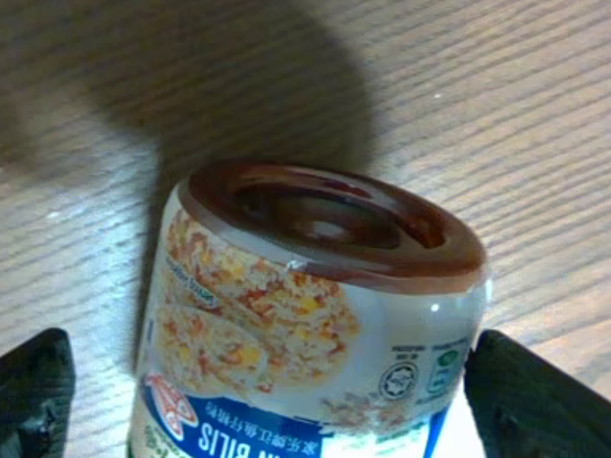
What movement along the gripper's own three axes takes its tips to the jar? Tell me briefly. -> 9 millimetres right, 21 millimetres up and 9 millimetres back to reach the jar.
